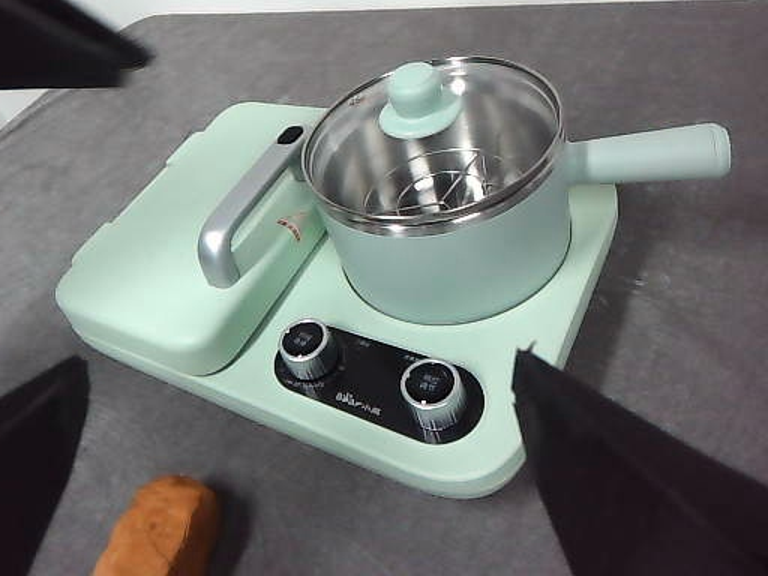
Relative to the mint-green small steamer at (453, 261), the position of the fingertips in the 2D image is lower.
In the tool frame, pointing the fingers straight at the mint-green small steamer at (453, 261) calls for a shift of 8 cm right and 9 cm down.
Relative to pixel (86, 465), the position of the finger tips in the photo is higher.
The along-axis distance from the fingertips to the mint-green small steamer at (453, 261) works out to 24 cm.
